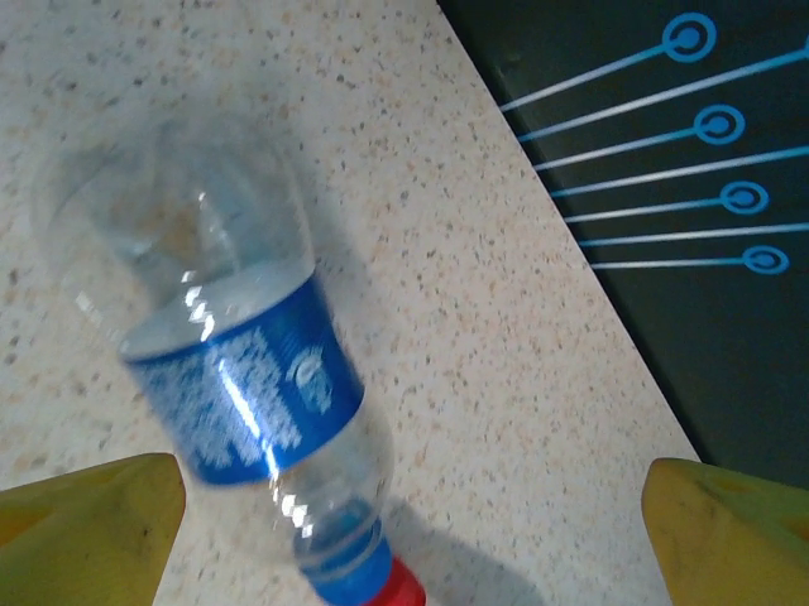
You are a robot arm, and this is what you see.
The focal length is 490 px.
Operator: If a second camera were placed far out along the first camera's view direction, facing back at it, which object would it see as more distant, the red cap at (x=402, y=583) or the blue label at (x=240, y=379)?
Robot: The blue label
Operator: If the red cap at (x=402, y=583) and the blue label at (x=240, y=379) were towed in a line straight toward the camera, would the red cap at (x=402, y=583) be in front?
Robot: No
Operator: If I drag the red cap at (x=402, y=583) straight toward the blue label at (x=240, y=379), which way does it move in the image, right or left?
Robot: Left
Operator: After a vertical cut through the gripper's center, which piece, left or right, should I keep to hold on to the blue label at (x=240, y=379)?
Robot: Left
